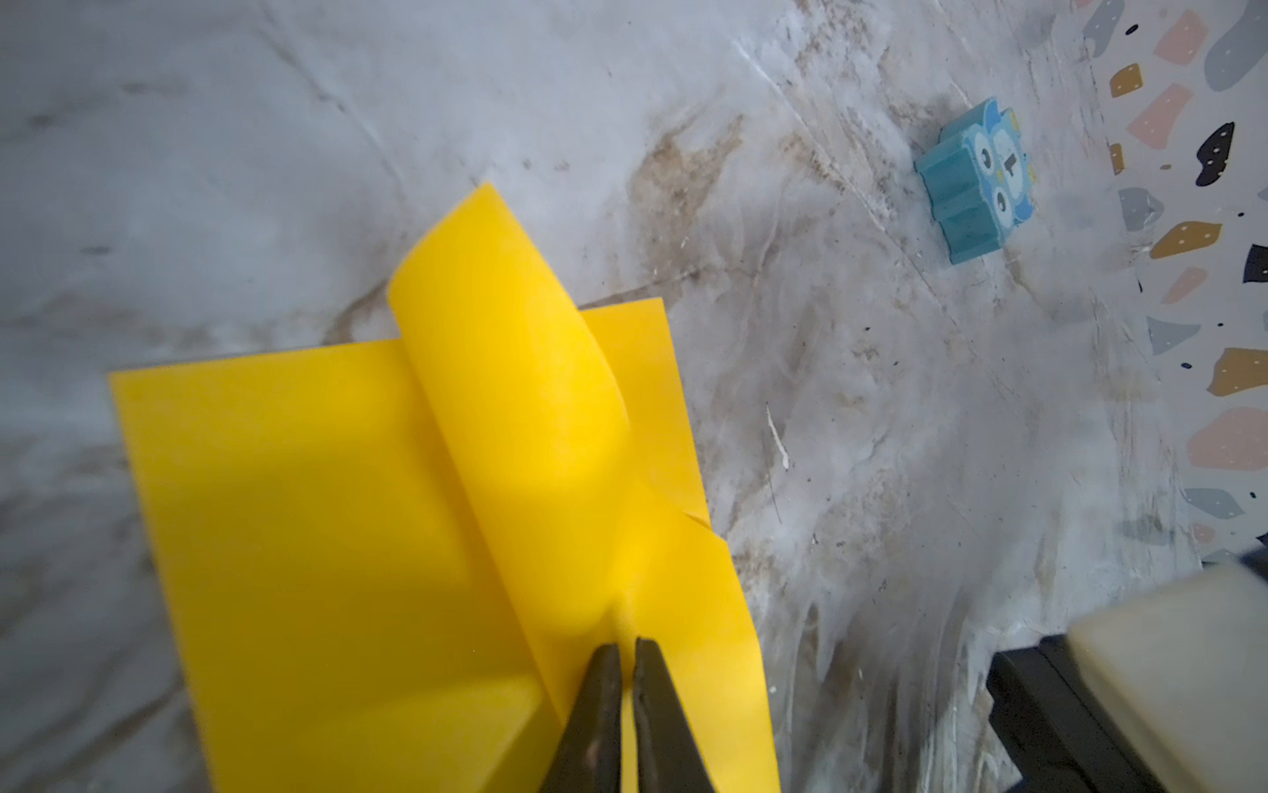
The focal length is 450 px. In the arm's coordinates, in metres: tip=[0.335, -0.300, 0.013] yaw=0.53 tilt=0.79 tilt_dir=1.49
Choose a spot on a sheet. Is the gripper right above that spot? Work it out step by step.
Sheet: pixel (308, 536)
Where the gripper would land: (610, 668)
Gap right in the picture ≈ -0.057 m
Gap up in the picture ≈ 0.030 m
Picture right, in the arm's axes = (cos(yaw), sin(yaw)) = (cos(0.53), sin(0.53)) = (0.863, 0.506)
Picture up, in the arm's axes = (-sin(yaw), cos(yaw)) = (-0.506, 0.863)
Move = gap right · picture right + gap up · picture up = -0.057 · (0.863, 0.506) + 0.030 · (-0.506, 0.863) = (-0.064, -0.003) m
New position = tip + move = (0.335, -0.300) + (-0.064, -0.003) = (0.271, -0.303) m
Distance to move = √((-0.064)² + (-0.003)²) = 0.064 m
Lined up (within 0.02 m)? 0.064 ≥ 0.02, so no
